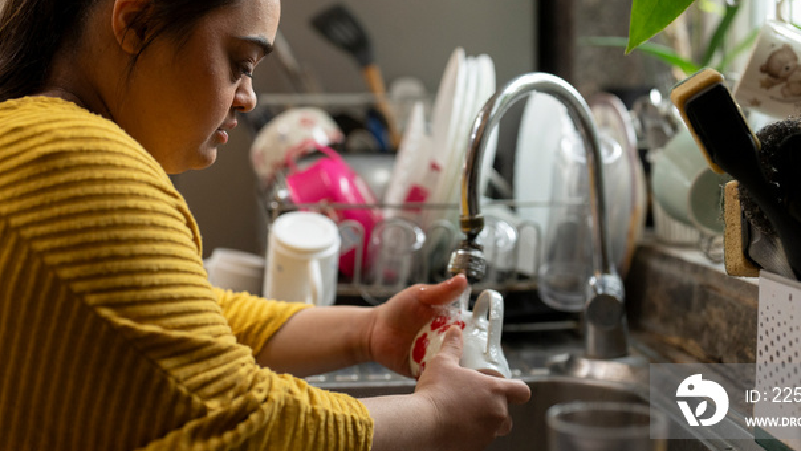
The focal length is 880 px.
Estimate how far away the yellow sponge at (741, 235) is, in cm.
73.2
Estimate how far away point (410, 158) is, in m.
1.32
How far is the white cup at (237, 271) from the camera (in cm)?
131.7
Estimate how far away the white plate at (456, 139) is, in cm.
122.9
